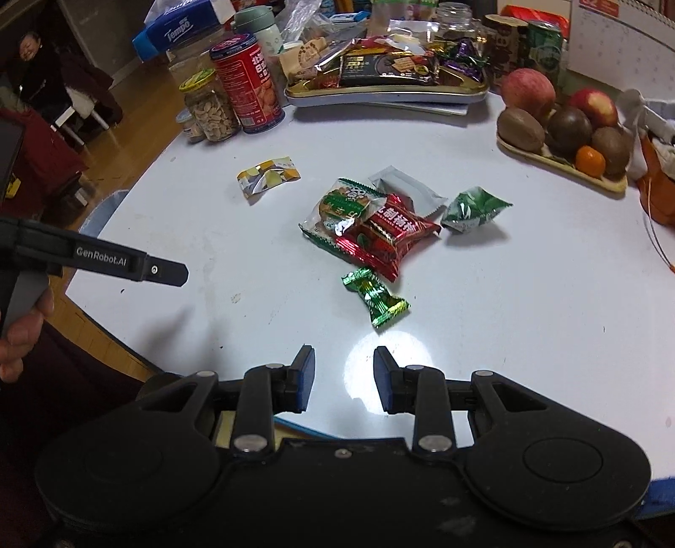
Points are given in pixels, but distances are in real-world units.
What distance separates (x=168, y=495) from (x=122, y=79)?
454.7 centimetres

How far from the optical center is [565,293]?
23.3 cm

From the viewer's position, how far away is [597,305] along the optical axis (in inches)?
8.60

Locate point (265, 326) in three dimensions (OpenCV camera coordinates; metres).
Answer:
(-0.071, 0.046, 0.276)

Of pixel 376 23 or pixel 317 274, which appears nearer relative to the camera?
pixel 317 274

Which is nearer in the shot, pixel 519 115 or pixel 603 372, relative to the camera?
pixel 603 372

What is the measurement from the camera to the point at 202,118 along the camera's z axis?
42.1 cm

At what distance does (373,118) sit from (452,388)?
0.417m

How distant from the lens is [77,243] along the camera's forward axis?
0.404 feet

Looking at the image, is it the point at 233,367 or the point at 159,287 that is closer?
the point at 233,367

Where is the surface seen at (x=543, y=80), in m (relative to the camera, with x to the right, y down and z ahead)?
(0.262, -0.258, 0.293)

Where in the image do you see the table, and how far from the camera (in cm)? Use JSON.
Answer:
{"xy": [527, 304], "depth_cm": 23.7}

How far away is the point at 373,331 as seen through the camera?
255mm

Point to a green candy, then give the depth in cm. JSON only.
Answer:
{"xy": [375, 297], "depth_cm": 25.4}

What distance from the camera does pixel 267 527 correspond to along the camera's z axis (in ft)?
0.115

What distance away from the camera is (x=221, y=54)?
33.3 centimetres

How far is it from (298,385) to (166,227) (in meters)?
0.381

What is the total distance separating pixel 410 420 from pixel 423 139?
0.327 m

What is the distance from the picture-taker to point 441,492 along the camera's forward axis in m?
0.043
